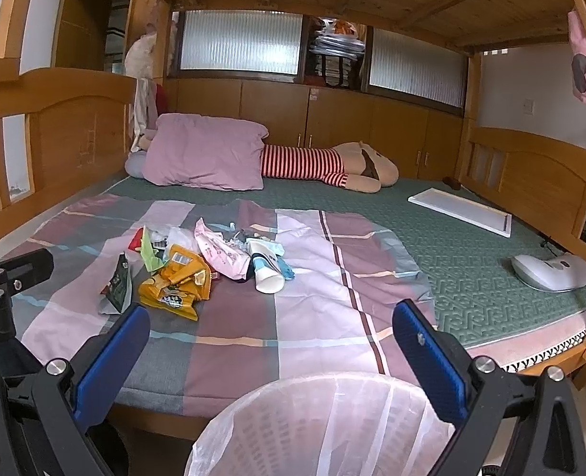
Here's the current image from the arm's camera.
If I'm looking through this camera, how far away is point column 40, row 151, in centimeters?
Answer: Approximately 57.9 cm.
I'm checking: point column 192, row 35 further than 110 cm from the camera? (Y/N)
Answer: Y
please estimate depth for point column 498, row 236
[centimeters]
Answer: 95.3 cm or so.
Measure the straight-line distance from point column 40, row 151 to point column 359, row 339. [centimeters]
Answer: Somewhere around 92.4 cm.
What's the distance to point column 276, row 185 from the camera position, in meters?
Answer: That's 1.217 m.
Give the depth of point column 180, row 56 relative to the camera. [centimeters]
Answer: Maybe 141.9 cm.
